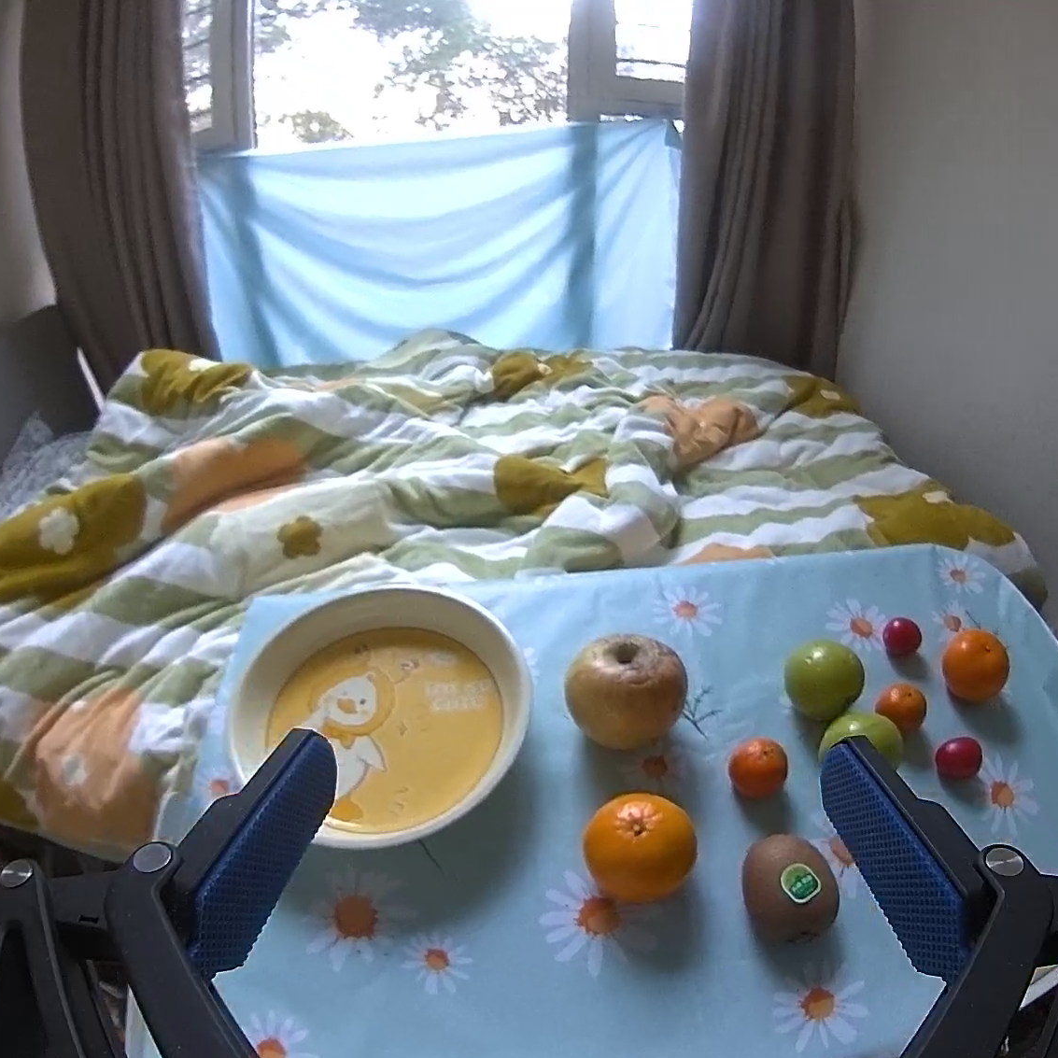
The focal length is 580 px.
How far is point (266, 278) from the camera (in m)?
1.260
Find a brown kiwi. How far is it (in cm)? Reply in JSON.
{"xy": [790, 891], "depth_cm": 24.1}
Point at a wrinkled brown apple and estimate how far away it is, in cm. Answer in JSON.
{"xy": [624, 684], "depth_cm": 31.1}
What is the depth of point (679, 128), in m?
1.176
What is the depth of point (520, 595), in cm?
45.2
